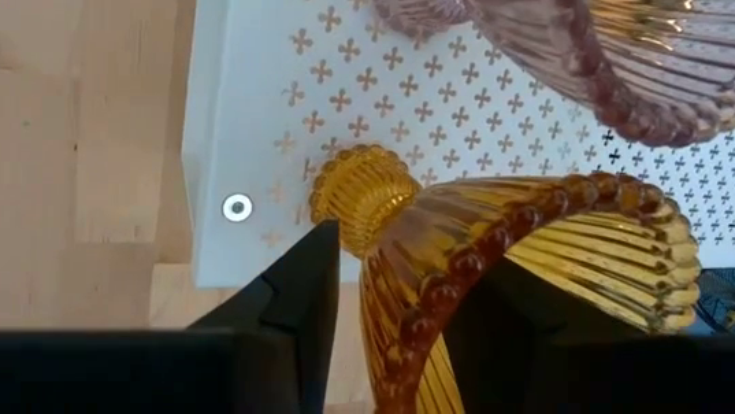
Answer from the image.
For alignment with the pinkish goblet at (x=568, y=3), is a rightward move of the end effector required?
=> Yes
